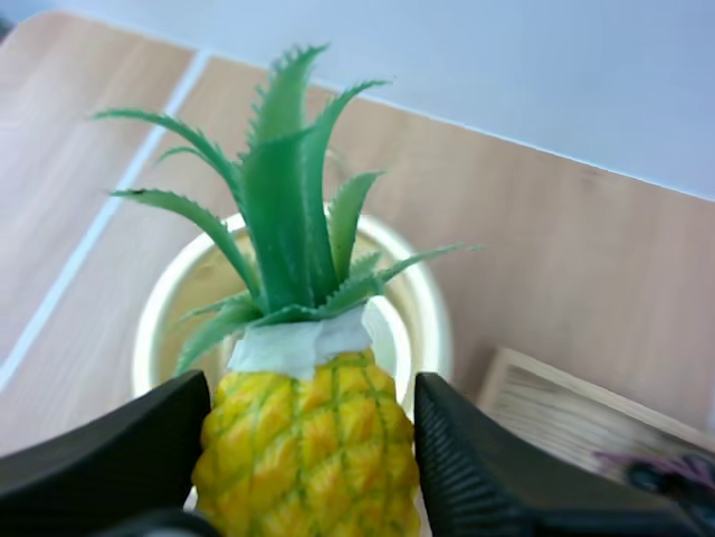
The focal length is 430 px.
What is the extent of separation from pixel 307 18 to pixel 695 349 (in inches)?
13.26

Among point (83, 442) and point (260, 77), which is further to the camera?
point (260, 77)

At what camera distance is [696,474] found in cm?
21.8

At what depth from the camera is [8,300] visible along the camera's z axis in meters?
0.340

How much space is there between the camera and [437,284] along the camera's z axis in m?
0.294

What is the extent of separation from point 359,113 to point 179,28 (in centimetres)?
20.6

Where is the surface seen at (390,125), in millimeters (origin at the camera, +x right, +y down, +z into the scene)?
(22, -115, 339)

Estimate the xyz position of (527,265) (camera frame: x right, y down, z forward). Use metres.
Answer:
(0.111, -0.005, 0.290)

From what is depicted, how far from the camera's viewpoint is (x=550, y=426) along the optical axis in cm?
25.0

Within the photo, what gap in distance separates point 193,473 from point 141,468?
0.020m

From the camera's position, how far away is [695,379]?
254 millimetres

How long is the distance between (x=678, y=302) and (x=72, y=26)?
0.574 metres

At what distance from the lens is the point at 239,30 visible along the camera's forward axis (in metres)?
0.365

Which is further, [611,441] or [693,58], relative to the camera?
[611,441]

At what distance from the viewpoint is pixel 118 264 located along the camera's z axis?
0.335 m

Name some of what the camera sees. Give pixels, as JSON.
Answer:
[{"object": "pineapple", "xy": [307, 430]}]

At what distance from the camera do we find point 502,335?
27.8 centimetres

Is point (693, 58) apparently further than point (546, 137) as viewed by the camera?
No
